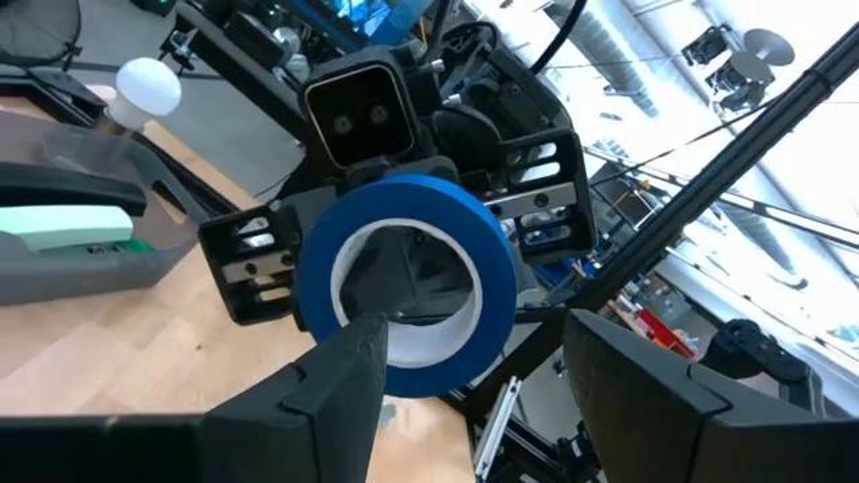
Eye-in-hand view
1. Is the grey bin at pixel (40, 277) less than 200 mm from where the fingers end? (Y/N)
N.
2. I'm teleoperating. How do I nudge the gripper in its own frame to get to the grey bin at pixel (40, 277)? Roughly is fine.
In the end effector's frame, the offset from the fingertips to the grey bin at pixel (40, 277) is 302 mm left, 75 mm down and 194 mm forward.
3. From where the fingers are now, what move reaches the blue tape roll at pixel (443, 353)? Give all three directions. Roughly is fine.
Looks like 7 mm left, 14 mm down and 7 mm forward.
